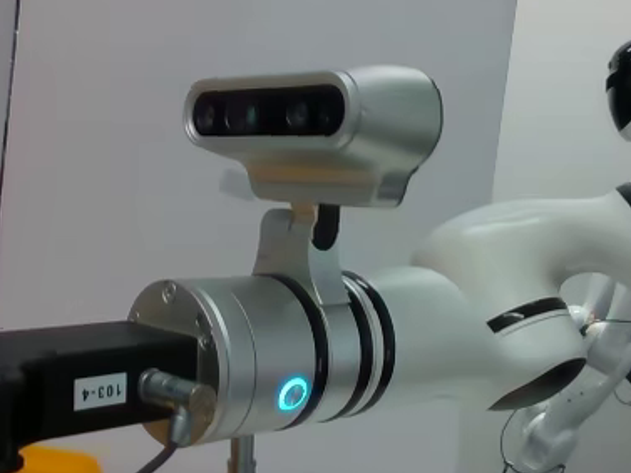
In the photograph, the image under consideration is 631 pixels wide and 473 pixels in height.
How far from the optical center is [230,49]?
83.4cm

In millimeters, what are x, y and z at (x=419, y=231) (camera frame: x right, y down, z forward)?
(83, -4, 816)

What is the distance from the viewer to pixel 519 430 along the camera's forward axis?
1.980m

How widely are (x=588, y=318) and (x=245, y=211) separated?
135.7 centimetres

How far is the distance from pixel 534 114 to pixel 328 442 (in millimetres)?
1947

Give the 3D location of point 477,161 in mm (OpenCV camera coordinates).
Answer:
(128, -59, 809)

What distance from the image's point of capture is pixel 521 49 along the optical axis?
2635 millimetres

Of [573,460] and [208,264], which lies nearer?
[208,264]

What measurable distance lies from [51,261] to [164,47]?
0.665ft

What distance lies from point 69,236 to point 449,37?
0.351m

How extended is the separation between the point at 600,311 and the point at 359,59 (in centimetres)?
130.7

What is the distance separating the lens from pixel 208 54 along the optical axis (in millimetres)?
836

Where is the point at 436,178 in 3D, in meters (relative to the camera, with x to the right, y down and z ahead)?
(0.096, -0.047, 0.813)

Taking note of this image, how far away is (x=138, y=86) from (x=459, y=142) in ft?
0.873

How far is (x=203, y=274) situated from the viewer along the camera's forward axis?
2.768 ft

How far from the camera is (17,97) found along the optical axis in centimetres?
85.8

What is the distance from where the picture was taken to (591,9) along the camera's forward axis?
2600 mm

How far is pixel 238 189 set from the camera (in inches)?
32.75

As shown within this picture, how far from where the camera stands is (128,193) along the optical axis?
0.849 metres

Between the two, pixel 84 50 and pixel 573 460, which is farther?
pixel 573 460
